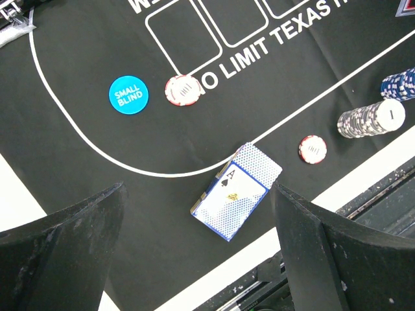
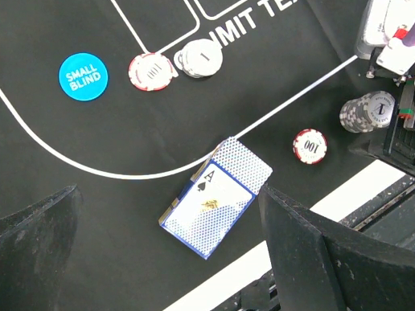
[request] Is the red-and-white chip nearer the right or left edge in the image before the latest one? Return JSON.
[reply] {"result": "right"}
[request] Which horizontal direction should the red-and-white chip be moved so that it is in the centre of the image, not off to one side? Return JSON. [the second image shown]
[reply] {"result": "left"}
